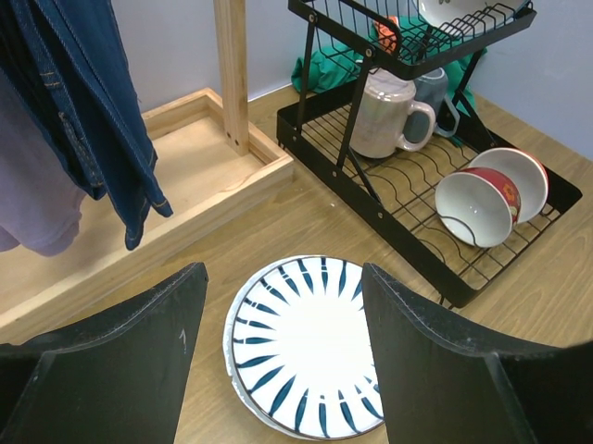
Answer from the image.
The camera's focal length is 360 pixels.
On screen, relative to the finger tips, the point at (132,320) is lower.
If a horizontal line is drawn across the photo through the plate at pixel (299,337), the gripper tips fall above it.
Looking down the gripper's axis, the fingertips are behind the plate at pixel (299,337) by 0.083 m.
